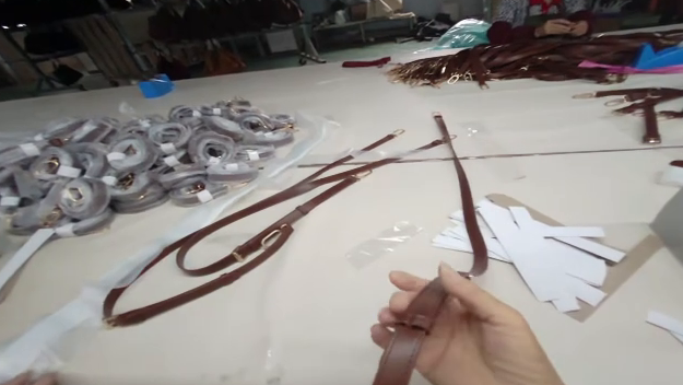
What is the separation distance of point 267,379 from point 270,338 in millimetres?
51

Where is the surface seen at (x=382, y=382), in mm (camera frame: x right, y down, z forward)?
(23, 142, 204)

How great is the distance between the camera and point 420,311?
0.785 feet

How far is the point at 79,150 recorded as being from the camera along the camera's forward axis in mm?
716

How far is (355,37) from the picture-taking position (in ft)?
18.208

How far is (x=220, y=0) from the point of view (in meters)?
3.536

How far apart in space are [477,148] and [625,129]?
303mm

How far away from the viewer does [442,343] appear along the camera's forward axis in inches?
10.50

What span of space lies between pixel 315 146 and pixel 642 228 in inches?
25.68

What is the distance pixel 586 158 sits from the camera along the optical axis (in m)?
0.642

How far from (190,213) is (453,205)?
1.593 ft

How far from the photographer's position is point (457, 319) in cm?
27.2

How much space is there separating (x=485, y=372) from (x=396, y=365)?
0.232ft

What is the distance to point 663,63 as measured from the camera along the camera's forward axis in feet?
3.213

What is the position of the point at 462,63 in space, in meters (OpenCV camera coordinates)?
(0.424, -0.607, 1.210)

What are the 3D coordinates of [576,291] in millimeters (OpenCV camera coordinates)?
(266, 148, 401)

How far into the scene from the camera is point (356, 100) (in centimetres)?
116.0
